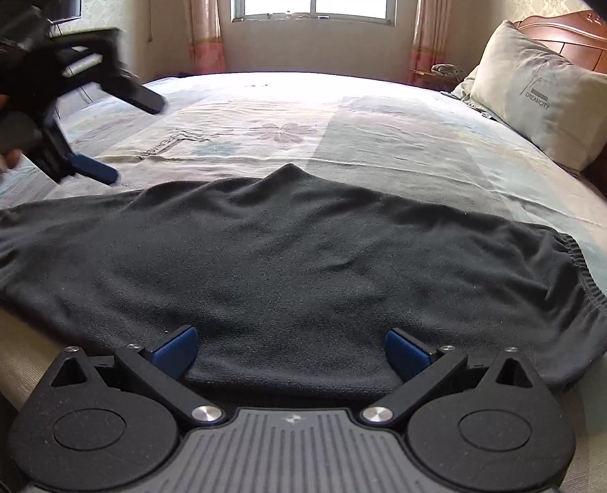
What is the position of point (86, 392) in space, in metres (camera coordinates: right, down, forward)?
(-0.054, 0.035, 0.050)

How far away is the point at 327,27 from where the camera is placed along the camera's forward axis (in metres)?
1.94

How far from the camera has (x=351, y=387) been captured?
4.69 inches

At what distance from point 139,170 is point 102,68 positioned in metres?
0.21

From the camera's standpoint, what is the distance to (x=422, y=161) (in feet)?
1.16

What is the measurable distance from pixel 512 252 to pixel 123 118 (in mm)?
802

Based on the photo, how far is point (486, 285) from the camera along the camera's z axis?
175 millimetres

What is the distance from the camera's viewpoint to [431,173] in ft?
1.06

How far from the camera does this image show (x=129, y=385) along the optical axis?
69 mm

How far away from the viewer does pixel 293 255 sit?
0.19m

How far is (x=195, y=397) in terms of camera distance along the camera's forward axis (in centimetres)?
6.0

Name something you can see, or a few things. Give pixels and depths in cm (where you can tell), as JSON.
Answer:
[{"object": "bed", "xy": [381, 124], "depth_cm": 47.2}, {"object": "window", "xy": [314, 8]}, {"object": "pillow", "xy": [537, 93]}]

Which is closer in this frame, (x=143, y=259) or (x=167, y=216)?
(x=143, y=259)

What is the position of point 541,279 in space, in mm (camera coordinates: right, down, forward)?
(195, 23, 177)

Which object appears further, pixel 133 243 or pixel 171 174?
pixel 171 174

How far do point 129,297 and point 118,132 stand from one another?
19.63 inches

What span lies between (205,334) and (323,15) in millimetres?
2697

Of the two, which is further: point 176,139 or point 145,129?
point 145,129
